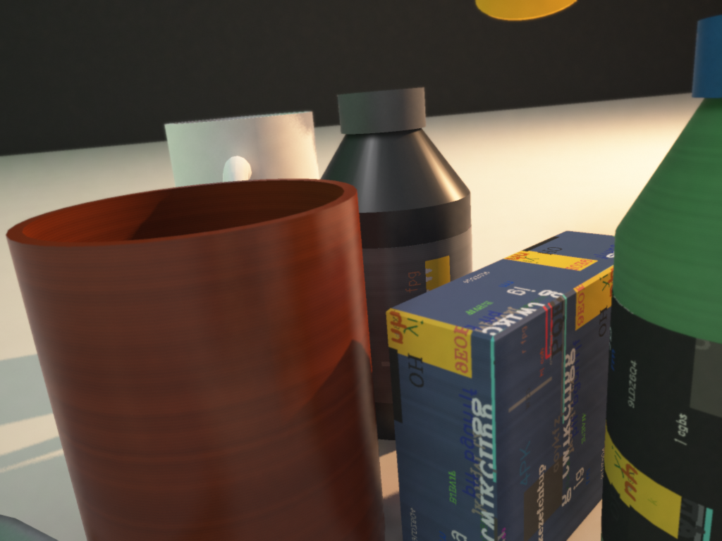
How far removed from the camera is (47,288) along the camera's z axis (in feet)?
0.349

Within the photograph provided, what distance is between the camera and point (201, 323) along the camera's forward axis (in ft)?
0.342

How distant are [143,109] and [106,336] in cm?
280.2

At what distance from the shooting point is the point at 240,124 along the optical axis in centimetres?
24.4

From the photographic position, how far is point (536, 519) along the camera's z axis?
0.450ft

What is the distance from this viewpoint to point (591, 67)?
2956 millimetres

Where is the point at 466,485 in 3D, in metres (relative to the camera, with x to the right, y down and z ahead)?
(0.023, 0.048, 0.128)

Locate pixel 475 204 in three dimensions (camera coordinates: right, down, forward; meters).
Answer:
(0.122, -0.070, 0.608)

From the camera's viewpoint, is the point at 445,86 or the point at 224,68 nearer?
the point at 224,68

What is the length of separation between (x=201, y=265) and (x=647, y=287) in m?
0.080

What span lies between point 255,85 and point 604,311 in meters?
2.747

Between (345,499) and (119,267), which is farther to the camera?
(345,499)

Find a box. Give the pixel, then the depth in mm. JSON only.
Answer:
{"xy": [505, 395], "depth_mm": 118}

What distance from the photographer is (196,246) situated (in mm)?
100

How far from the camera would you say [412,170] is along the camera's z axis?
0.610 feet

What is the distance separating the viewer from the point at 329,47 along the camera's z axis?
270.2cm

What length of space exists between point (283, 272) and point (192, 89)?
109.32 inches
